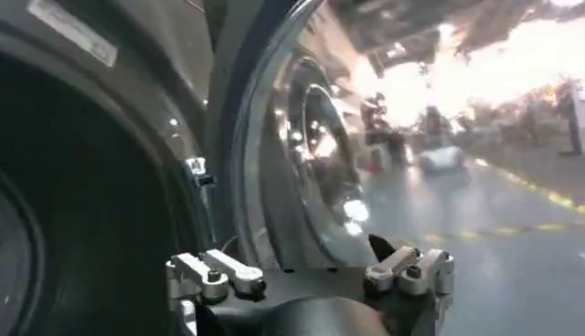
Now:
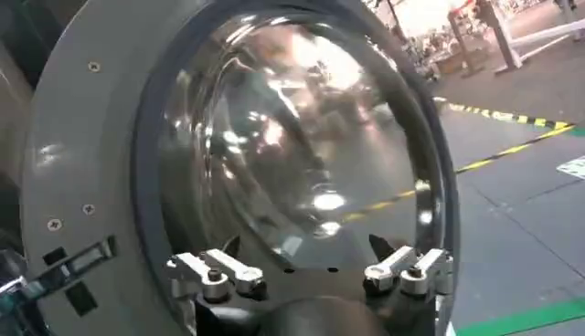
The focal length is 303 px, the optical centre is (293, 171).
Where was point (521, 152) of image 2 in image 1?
[555, 231]
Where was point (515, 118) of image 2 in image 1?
[562, 199]
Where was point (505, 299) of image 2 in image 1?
out of view
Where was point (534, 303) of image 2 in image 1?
out of view
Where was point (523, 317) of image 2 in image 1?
out of view
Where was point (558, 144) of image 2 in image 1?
out of view
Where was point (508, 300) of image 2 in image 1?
out of view
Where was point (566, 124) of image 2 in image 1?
out of view
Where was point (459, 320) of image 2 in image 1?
out of view
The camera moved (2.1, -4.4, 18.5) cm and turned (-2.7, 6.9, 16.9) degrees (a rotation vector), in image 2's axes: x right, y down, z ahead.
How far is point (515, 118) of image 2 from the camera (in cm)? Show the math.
In image 1: (562, 199)
Lens distortion: small
Without the rotation = (562, 199) rotated by (2.7, -6.9, -16.9) degrees = (499, 116)
Parallax in x = 499 - 515 = -16 px
Pixels from centre = 499 - 293 = 206 px
Depth = (focal length * move right - pixels from centre * move ahead) / parallax = (303 * 2.1 - 206 * 18.5) / (-16) = (636.3 - 3811) / (-16) = -3174.7 / (-16) = 198.4 cm
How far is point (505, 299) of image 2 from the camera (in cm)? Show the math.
In image 1: out of view, so can't triangulate
Depth by eye ~ 76.3 cm
